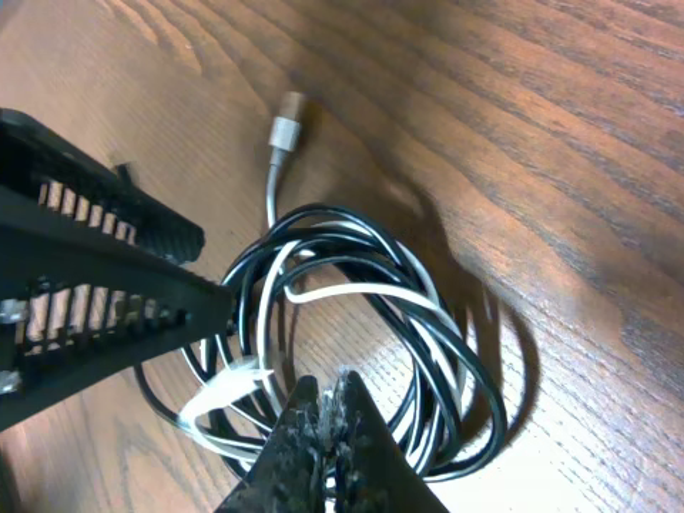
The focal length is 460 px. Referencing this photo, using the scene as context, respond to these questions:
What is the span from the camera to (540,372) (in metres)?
0.14

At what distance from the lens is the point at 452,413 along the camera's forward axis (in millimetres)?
148

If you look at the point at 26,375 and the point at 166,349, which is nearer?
the point at 26,375

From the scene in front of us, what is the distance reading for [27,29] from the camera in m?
0.45

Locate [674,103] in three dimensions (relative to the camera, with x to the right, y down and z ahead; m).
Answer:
(0.092, -0.042, 0.131)

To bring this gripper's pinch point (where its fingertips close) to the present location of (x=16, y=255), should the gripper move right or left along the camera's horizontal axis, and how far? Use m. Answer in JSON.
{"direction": "left", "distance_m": 0.067}

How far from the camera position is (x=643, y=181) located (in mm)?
134

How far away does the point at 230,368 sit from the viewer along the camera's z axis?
0.612ft

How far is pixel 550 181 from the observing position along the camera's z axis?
14.8 centimetres

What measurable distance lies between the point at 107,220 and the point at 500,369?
15.0cm

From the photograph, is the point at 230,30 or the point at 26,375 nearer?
the point at 26,375

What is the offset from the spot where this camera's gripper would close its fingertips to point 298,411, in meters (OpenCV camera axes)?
(-0.003, -0.006, -0.010)

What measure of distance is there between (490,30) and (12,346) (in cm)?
17.6

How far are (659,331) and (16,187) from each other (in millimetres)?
199

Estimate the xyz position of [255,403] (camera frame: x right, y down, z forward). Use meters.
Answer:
(-0.037, 0.063, 0.194)

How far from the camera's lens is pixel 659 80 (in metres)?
0.13

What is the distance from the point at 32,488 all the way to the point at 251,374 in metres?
0.31

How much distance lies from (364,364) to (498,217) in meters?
0.07

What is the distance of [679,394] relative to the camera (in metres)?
0.12

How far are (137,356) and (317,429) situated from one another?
8.2 cm

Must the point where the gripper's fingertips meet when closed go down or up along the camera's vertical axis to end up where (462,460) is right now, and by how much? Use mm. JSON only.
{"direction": "down", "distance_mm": 32}

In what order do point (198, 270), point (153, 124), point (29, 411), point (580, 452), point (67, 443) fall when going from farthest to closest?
point (67, 443)
point (153, 124)
point (198, 270)
point (580, 452)
point (29, 411)

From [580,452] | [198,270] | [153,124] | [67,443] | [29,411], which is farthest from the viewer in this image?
[67,443]

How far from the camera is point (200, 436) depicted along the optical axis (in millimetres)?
202

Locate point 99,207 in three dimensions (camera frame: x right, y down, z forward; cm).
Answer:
(-9.1, -1.8, 16.7)

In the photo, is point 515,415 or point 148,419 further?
point 148,419

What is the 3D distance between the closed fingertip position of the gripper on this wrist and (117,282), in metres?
0.07
